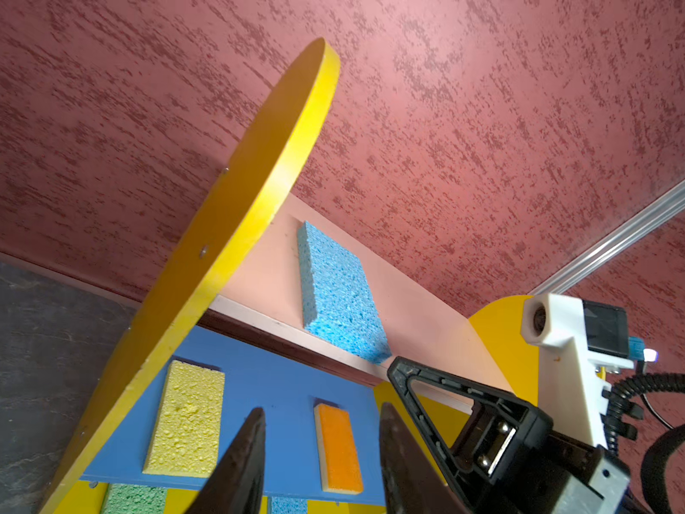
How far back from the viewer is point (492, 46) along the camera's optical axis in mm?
427

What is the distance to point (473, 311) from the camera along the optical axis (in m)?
0.83

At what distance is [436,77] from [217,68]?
313 mm

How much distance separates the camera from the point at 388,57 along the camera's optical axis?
1.338ft

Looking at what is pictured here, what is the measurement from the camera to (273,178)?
0.14 m

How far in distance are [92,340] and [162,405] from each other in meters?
0.24

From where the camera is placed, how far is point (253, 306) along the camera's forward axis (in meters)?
0.18

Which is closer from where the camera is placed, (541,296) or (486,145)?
(541,296)

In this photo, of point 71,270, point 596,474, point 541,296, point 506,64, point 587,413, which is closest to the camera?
point 596,474

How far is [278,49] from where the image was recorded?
37.6cm

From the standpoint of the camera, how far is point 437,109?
46.6 cm

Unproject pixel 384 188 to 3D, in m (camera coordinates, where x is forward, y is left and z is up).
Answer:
(0.530, -0.073, 0.116)

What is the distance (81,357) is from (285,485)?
0.37 metres

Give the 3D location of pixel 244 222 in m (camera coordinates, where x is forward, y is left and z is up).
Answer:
(0.142, 0.050, 0.016)

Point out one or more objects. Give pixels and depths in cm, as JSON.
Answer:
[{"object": "orange-faced sponge", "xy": [338, 449], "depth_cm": 46.6}]

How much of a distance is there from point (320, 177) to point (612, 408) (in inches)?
16.69

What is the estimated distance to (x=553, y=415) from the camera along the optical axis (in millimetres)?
192

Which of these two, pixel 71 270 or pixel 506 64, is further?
pixel 71 270
